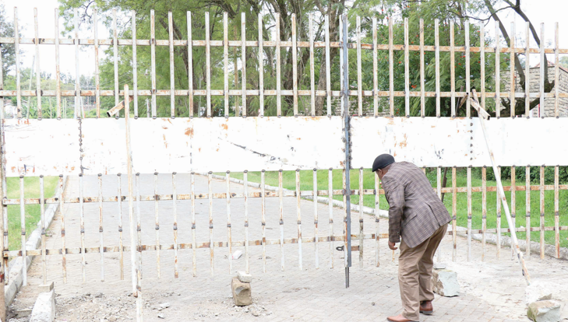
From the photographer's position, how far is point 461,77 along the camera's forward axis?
37.3ft

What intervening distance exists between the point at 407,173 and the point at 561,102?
1745 cm

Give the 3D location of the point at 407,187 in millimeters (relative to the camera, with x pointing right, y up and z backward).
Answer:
(1119, -236, -4544)

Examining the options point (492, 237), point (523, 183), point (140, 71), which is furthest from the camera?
point (140, 71)

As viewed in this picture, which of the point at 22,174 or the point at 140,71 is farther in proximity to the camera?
the point at 140,71

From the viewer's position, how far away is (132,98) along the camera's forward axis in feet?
17.0

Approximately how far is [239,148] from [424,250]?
2096mm

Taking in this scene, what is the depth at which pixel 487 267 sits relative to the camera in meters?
6.50

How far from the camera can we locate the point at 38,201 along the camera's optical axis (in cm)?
494

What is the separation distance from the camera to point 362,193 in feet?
18.1

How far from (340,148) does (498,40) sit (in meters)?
2.21

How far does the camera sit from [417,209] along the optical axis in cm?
448

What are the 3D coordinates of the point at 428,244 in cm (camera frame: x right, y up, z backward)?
(135, -78, -470)

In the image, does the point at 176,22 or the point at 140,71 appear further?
the point at 140,71

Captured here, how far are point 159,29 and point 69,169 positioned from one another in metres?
11.6

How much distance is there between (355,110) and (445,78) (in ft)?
39.5

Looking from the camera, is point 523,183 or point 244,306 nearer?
point 244,306

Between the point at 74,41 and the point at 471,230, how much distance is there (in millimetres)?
4891

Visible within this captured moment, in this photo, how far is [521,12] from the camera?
36.8 ft

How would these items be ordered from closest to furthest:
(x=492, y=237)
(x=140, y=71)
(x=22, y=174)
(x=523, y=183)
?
(x=22, y=174) < (x=492, y=237) < (x=523, y=183) < (x=140, y=71)

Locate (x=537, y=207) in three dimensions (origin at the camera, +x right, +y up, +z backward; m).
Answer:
(5.34, -0.98, -10.60)

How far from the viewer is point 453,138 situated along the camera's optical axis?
5.78 m

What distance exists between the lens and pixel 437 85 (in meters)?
5.71
